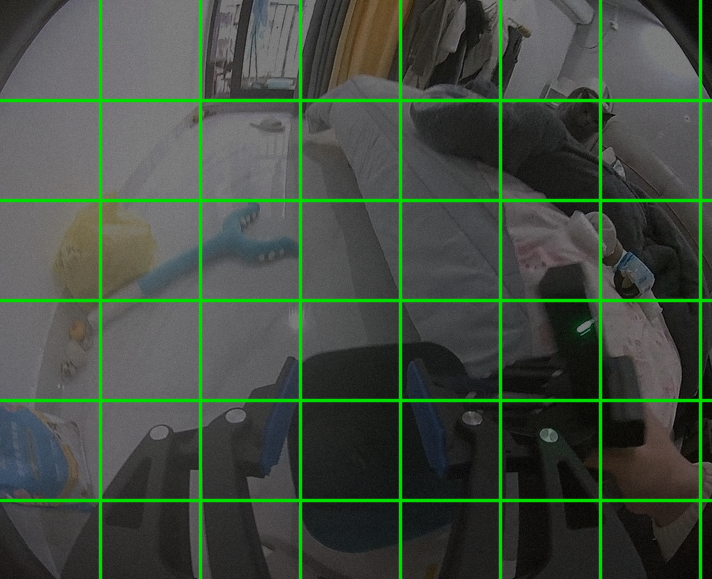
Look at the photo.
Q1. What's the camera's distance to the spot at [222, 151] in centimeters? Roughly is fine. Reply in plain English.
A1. Measured from the camera, the spot at [222, 151] is 108 cm away.

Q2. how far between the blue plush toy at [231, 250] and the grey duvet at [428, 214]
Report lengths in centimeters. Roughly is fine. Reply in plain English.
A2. The real-world distance between the blue plush toy at [231, 250] and the grey duvet at [428, 214] is approximately 52 cm.

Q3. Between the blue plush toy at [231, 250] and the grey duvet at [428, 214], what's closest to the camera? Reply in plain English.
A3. Between the blue plush toy at [231, 250] and the grey duvet at [428, 214], the one that comes first in depth is the grey duvet.

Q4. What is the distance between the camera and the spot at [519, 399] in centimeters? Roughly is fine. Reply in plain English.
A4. The depth of the spot at [519, 399] is 14 cm.

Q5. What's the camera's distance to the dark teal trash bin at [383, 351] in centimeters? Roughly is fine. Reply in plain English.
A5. The dark teal trash bin at [383, 351] is at a depth of 32 cm.

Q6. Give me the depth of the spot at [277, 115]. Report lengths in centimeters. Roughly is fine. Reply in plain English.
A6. Judging by eye, the spot at [277, 115] is 153 cm from the camera.

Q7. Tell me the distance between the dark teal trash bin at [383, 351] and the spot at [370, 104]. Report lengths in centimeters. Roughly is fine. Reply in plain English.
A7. The distance separating the dark teal trash bin at [383, 351] and the spot at [370, 104] is roughly 71 cm.

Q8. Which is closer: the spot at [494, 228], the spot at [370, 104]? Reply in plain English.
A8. Between the spot at [494, 228] and the spot at [370, 104], the one that comes first in depth is the spot at [494, 228].

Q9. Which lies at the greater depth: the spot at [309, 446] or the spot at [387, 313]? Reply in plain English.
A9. Of the two, the spot at [309, 446] and the spot at [387, 313], the farther is the spot at [387, 313].

